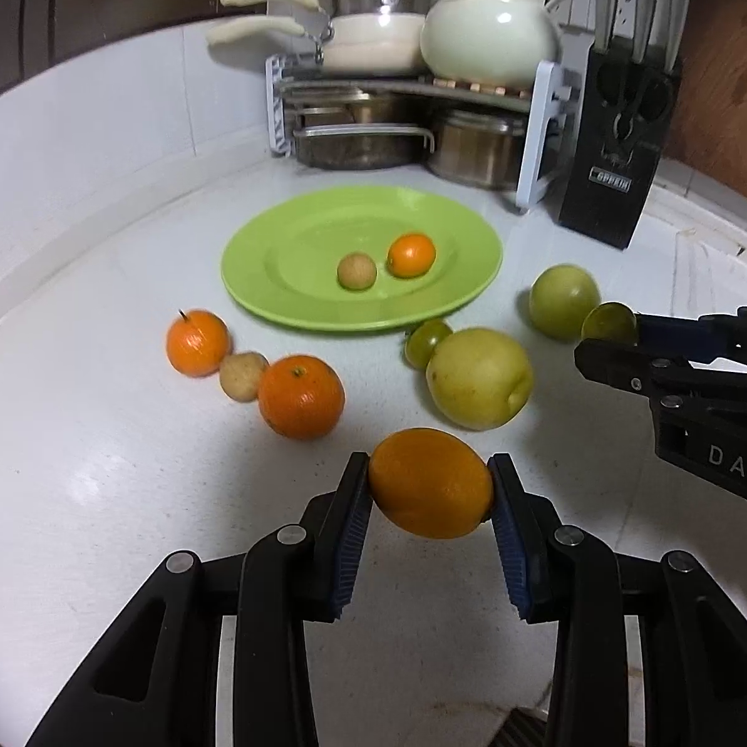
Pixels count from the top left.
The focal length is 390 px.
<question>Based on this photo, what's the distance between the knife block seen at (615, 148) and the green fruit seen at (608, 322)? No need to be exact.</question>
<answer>About 0.26 m</answer>
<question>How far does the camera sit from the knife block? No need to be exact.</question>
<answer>About 0.30 m</answer>
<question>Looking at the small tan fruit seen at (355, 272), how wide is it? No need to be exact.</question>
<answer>About 0.03 m</answer>
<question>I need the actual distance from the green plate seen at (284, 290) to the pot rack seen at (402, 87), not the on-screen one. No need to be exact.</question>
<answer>About 0.27 m</answer>
